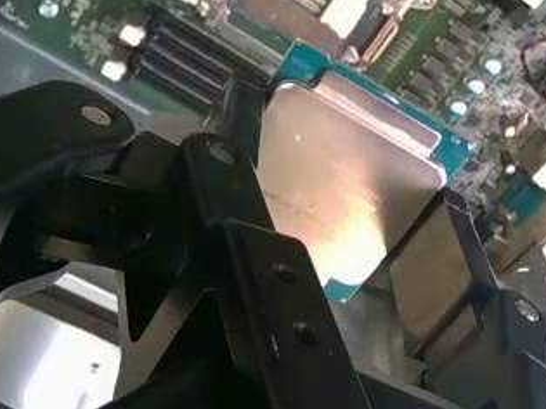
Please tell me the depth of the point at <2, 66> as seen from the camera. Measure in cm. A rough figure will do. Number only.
33
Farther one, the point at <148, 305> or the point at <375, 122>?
point at <375, 122>
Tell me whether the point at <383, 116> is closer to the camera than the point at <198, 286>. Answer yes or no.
No.
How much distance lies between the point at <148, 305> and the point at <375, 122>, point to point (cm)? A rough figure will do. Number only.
6
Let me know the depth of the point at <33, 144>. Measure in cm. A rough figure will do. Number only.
9
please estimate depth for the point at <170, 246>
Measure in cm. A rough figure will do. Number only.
10
